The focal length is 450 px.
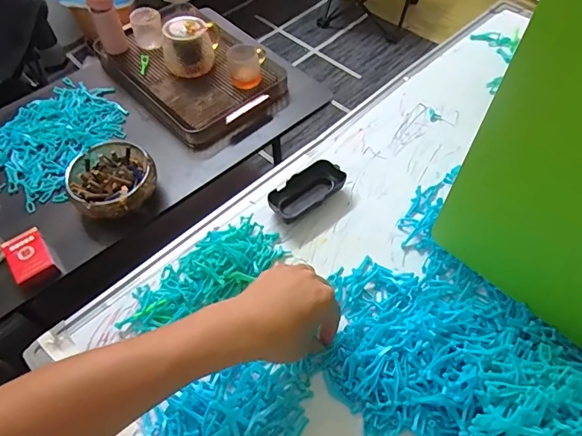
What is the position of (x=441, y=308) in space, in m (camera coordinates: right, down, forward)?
(0.168, 0.101, 0.502)

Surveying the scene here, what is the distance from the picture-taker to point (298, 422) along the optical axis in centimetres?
44.1

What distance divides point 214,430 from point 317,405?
0.106 m

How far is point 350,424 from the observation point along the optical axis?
449mm

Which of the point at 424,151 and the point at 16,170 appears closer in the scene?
the point at 424,151

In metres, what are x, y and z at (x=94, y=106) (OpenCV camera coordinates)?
(-0.393, -0.224, 0.900)

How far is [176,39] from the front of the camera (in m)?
0.864

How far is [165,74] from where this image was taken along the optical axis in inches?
35.36

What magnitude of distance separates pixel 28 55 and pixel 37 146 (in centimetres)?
39.4

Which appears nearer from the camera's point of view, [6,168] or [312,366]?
[312,366]

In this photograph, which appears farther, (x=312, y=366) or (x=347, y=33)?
(x=347, y=33)

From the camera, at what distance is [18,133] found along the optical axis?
2.804ft

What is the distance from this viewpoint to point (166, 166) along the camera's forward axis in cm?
81.8

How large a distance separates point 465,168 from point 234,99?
54.7cm

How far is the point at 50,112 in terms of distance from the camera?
0.885m

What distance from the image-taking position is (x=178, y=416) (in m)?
0.442

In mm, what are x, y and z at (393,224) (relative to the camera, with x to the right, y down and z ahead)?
(134, 8, 588)

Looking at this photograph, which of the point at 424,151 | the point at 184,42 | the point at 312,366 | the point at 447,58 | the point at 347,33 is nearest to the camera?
the point at 312,366

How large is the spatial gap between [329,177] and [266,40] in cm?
124.1

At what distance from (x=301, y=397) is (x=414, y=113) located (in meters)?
0.465

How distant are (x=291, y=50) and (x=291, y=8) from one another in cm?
26.7

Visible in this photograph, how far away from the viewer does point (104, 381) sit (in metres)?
0.325

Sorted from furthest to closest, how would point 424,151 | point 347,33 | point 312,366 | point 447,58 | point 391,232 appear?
point 347,33 → point 447,58 → point 424,151 → point 391,232 → point 312,366
